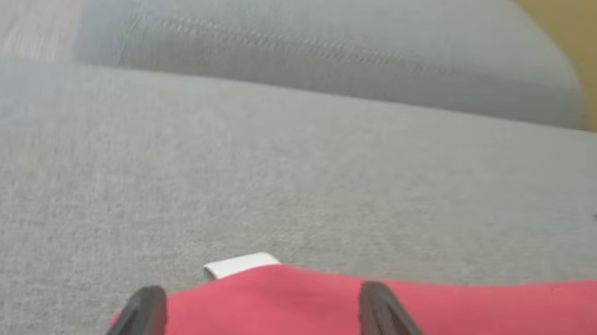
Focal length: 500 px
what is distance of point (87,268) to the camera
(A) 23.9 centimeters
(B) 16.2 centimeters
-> (B) 16.2 centimeters
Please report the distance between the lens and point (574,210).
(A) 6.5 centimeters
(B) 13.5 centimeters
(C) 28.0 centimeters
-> (C) 28.0 centimeters
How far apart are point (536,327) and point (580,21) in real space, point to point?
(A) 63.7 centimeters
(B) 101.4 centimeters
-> (A) 63.7 centimeters
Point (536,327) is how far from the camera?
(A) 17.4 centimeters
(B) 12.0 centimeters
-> (A) 17.4 centimeters
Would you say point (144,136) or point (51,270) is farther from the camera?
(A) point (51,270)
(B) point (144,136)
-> (B) point (144,136)
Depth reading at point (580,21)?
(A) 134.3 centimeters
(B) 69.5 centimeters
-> (B) 69.5 centimeters
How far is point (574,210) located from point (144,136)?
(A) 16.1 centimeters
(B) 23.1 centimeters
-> (B) 23.1 centimeters
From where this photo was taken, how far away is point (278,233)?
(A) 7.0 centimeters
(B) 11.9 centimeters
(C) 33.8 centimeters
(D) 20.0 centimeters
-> (D) 20.0 centimeters
